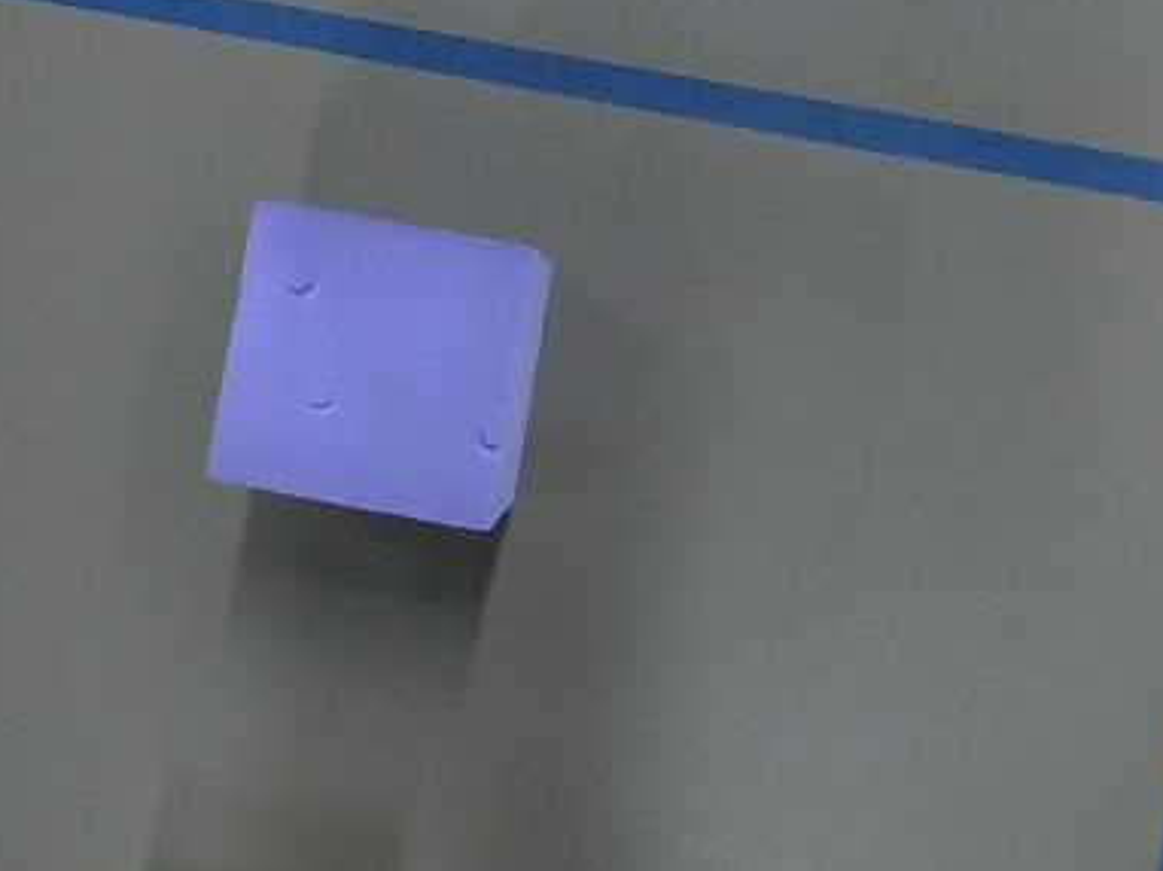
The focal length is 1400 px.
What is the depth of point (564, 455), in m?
0.349
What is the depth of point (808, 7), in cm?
34.5
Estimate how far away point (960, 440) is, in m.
0.340
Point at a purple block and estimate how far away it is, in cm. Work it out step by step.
Location: (382, 336)
Endpoints: (355, 507), (407, 226)
Size in the image = sqrt((407 - 355)**2 + (507 - 226)**2) = 286 px
Actual size ~ 6.0 cm
Distance from the camera = focal length * actual size / size in the image = 1400 * 6.0 / 286 = 29.4 cm
